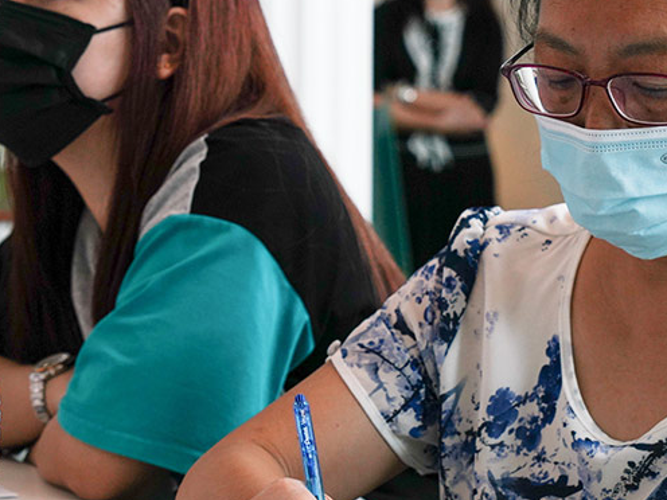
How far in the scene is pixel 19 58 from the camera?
1786mm

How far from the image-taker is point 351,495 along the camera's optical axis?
4.42ft

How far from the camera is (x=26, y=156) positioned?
6.05 feet

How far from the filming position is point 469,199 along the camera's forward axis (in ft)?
14.2

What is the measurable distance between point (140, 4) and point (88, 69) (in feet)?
0.35

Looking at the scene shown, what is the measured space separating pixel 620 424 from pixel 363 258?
23.7 inches

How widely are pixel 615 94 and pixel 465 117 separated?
10.3 ft

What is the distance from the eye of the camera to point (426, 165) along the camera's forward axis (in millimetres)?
4288

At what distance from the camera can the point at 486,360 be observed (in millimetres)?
1294

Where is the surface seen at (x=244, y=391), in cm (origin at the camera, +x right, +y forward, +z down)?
(-10, 155, 16)

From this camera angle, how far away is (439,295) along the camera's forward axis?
4.46 feet

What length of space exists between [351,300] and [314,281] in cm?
7

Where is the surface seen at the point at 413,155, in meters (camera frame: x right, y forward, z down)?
(0.25, 4.28, -0.30)

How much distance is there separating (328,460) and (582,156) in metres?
0.39

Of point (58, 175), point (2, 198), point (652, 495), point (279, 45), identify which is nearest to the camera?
point (652, 495)

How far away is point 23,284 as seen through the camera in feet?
6.16

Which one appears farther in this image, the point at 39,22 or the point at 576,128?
the point at 39,22

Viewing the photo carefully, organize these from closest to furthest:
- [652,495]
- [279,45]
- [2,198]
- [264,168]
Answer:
[652,495] < [264,168] < [279,45] < [2,198]

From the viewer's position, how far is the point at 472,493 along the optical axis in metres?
1.29

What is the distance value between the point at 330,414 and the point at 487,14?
3111 mm

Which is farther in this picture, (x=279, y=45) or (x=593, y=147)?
(x=279, y=45)

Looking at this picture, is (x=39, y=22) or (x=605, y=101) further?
(x=39, y=22)

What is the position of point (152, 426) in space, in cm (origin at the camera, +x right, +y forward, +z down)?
(-20, 151, 19)
